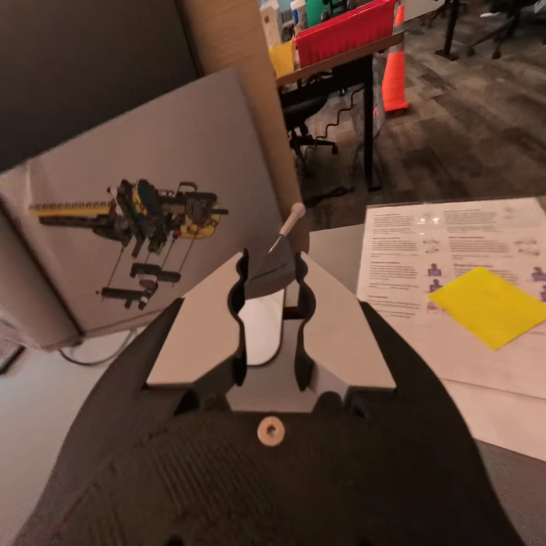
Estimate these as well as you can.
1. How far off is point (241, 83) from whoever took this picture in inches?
5.1
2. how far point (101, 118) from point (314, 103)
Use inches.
80.5
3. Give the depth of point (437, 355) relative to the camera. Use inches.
9.2
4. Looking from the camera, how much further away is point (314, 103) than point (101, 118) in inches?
63.2
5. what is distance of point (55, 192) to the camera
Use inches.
6.0
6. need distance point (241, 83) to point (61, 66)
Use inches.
4.2
